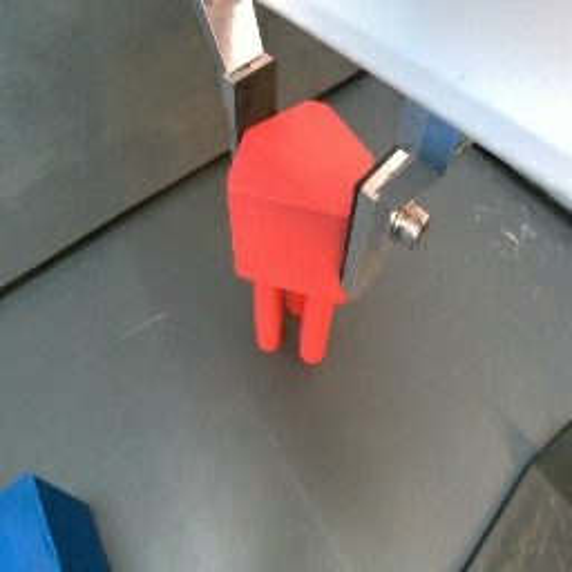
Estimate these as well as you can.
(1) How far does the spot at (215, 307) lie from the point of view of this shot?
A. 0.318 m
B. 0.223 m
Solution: B
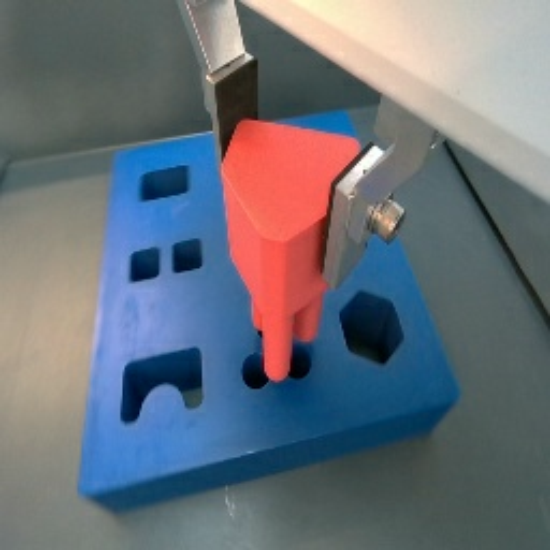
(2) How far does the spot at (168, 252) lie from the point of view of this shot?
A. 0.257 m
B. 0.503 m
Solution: A
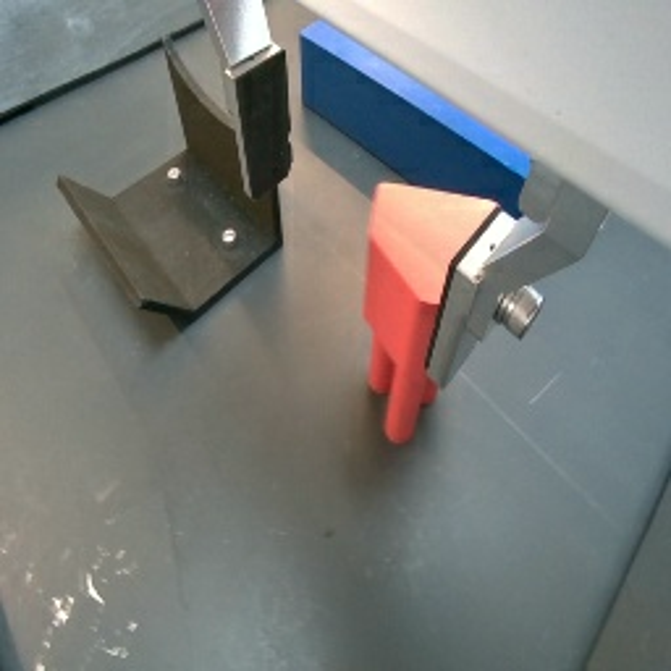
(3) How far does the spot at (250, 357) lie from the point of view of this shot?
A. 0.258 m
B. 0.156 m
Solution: A
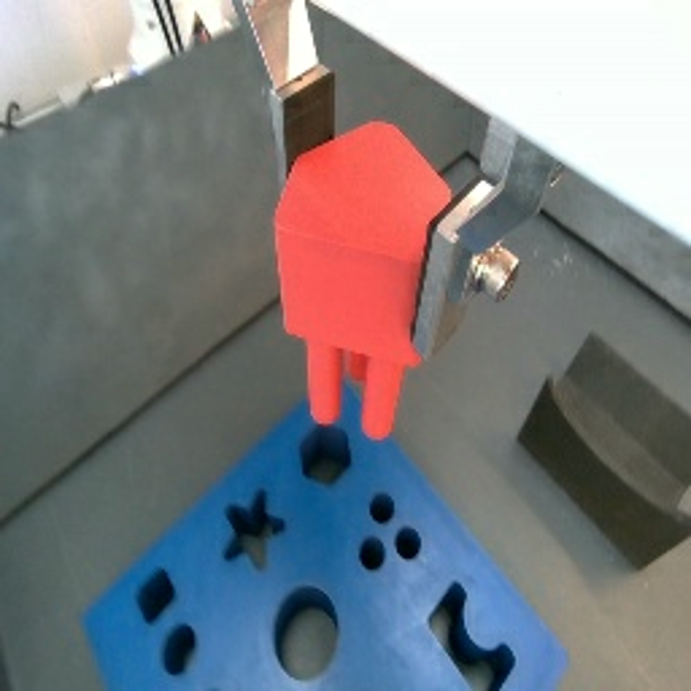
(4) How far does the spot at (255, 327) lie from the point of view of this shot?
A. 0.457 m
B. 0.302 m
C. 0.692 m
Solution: A
